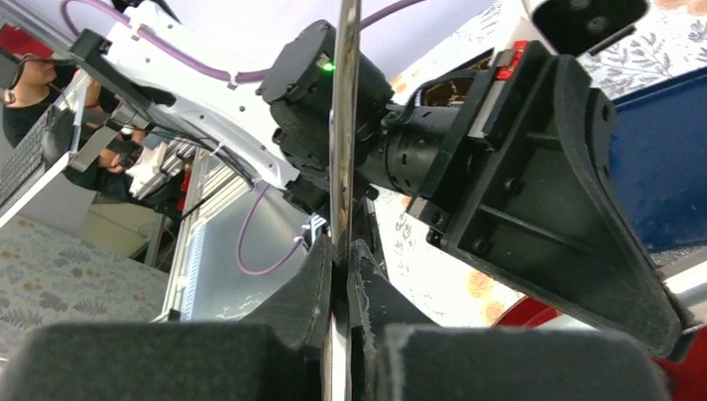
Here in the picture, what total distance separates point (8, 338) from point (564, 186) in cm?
225.8

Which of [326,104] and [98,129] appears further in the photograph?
[98,129]

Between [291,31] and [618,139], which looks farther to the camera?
[291,31]

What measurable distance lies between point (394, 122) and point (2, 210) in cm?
98.2

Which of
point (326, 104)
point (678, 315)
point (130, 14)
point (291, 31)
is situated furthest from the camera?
point (291, 31)

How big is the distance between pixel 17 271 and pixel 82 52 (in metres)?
2.03

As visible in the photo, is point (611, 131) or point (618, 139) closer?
point (611, 131)

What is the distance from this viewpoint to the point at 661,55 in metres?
0.48

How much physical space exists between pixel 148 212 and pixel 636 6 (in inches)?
126.52

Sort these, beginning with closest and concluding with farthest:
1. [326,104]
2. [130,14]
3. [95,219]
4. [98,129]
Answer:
[326,104] → [130,14] → [98,129] → [95,219]

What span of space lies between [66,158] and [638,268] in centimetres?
77.6

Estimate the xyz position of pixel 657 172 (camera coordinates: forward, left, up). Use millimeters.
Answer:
(422, -297, 28)

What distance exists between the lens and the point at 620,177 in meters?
0.45

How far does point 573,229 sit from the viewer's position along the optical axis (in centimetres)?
16.4

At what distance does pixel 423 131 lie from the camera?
22.8cm

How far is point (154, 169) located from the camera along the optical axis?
1450 mm

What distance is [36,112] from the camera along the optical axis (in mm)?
1406

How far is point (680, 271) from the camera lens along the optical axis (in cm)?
13.8

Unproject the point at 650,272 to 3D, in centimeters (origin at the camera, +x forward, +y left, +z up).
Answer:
(14.2, -9.8, -2.4)

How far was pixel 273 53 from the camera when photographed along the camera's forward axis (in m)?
0.80

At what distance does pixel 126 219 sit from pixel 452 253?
10.539 ft

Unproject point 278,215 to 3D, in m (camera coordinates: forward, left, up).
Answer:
(0.835, 0.148, -0.030)

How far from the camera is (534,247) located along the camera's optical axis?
0.567 feet
